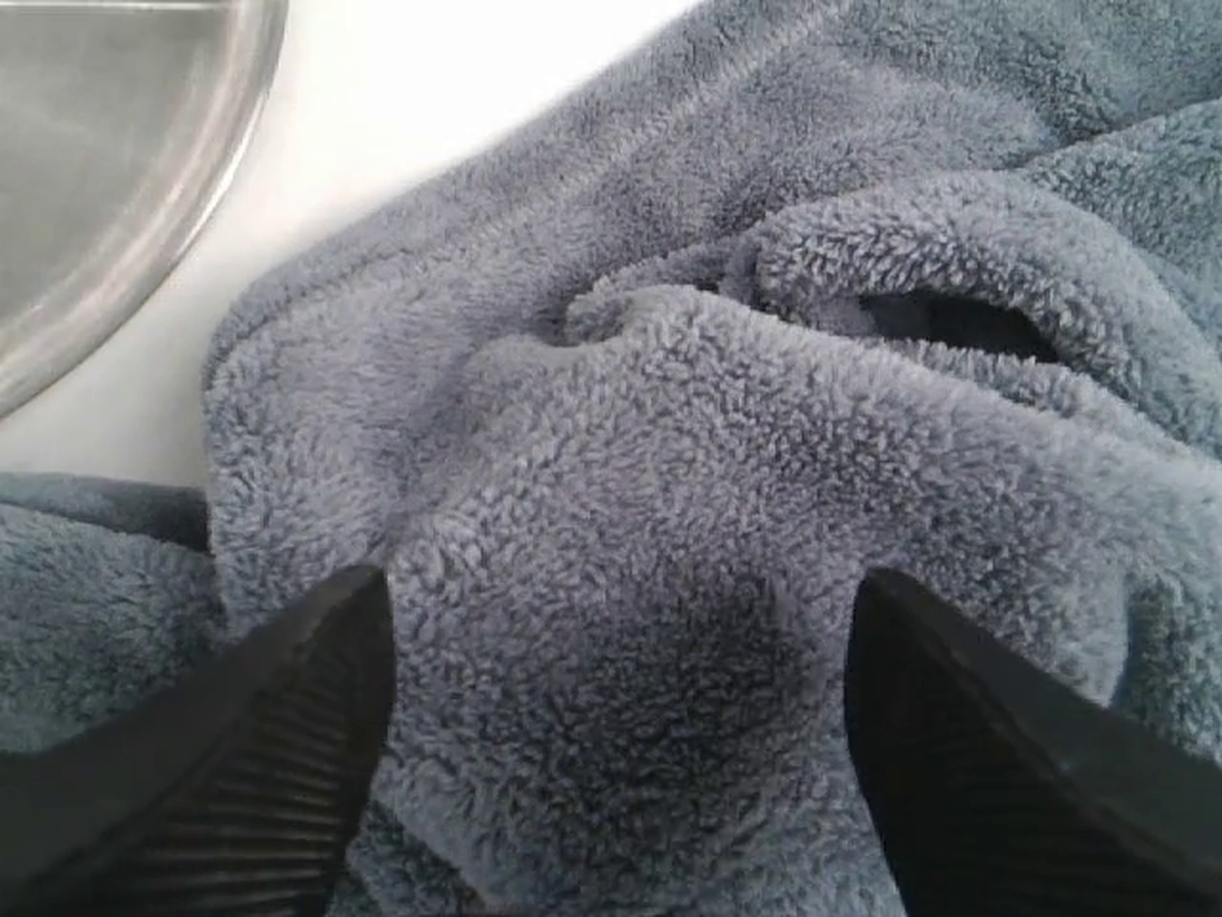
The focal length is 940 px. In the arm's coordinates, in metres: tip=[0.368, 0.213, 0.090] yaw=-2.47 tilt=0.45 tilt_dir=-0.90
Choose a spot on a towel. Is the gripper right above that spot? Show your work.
Towel: at (842, 291)
Where the gripper would land: (618, 665)
Gap right in the picture ≈ 0.042 m
Gap up in the picture ≈ 0.064 m
Picture right, in the arm's axes = (cos(yaw), sin(yaw)) = (cos(-2.47), sin(-2.47)) = (-0.783, -0.622)
Picture up, in the arm's axes = (-sin(yaw), cos(yaw)) = (0.622, -0.783)
Move = gap right × picture right + gap up × picture up = 0.042 × (-0.783, -0.622) + 0.064 × (0.622, -0.783) = (0.007, -0.076) m
Target = tip + move = (0.368, 0.213) + (0.007, -0.076) = (0.375, 0.137) m
Distance to move = √(0.007² + (-0.076)²) = 0.076 m
Lined up (within 0.02 m)? 0.076 ≥ 0.02, so no
